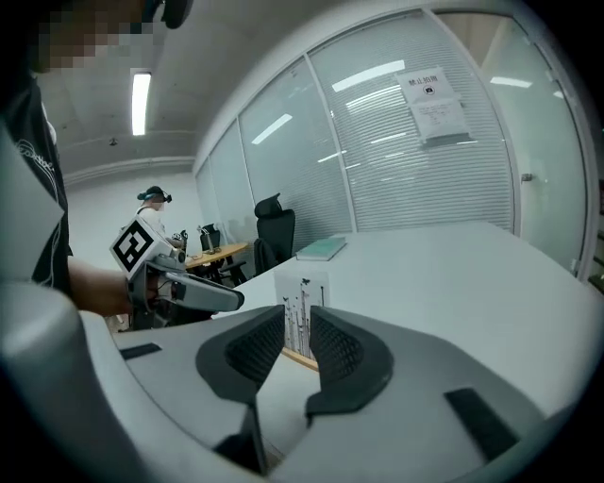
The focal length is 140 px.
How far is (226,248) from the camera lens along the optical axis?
1.67m

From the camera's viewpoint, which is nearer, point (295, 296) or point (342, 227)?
point (295, 296)

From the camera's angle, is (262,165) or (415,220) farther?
(262,165)

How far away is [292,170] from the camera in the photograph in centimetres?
116.9

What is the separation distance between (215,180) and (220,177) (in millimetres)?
201

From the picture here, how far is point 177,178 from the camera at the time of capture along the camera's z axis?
259.9cm

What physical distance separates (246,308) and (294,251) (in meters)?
1.04

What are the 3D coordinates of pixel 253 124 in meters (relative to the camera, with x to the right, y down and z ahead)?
(-0.516, -1.267, 1.288)

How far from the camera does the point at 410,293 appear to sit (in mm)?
260

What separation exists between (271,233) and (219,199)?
5.218 ft

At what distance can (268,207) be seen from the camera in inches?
45.11

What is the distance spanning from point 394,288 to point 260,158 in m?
1.56

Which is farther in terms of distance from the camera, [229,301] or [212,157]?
[212,157]

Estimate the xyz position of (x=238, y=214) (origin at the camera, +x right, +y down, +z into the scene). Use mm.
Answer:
(-860, -328, 1880)

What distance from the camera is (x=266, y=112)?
114.7cm

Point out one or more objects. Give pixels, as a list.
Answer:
- person (154, 213)
- card stand (300, 299)

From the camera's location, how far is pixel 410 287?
280 millimetres

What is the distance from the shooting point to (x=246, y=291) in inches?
18.34
